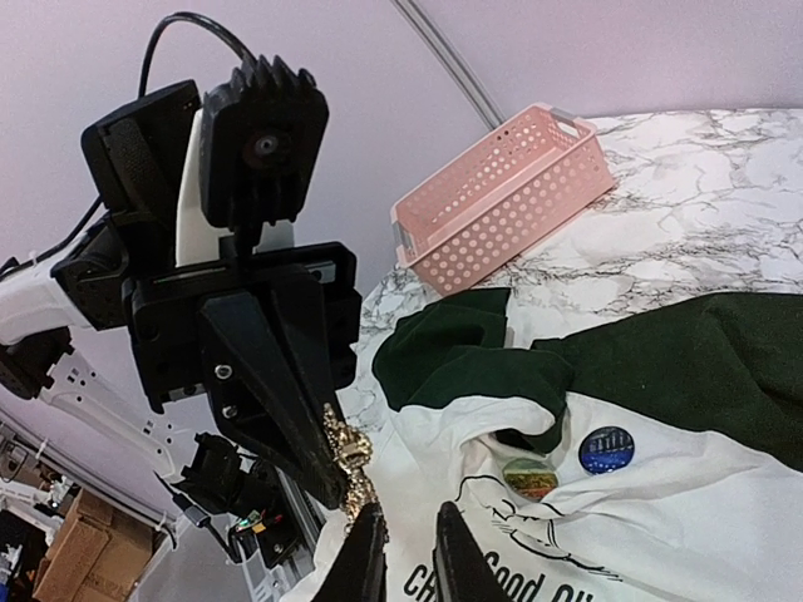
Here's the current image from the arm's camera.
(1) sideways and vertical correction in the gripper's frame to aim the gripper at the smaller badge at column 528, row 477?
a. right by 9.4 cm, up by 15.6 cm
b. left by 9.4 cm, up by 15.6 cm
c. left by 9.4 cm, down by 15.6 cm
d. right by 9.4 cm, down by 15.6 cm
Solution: d
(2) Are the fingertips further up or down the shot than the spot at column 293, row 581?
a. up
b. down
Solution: a
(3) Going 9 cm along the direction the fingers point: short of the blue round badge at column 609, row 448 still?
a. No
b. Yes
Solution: b
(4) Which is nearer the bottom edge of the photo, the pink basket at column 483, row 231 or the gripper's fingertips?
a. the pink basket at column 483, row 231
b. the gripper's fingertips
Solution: b
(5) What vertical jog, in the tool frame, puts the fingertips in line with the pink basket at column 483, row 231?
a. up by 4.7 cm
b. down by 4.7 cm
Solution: b
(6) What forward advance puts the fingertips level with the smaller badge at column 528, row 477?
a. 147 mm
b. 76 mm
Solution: a
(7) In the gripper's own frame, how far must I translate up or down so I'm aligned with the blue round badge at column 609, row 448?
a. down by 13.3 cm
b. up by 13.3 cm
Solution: a
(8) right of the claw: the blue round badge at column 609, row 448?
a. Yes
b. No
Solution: a
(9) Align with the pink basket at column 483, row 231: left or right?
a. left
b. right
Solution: b
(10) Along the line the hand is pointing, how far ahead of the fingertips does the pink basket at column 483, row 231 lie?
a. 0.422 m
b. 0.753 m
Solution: a
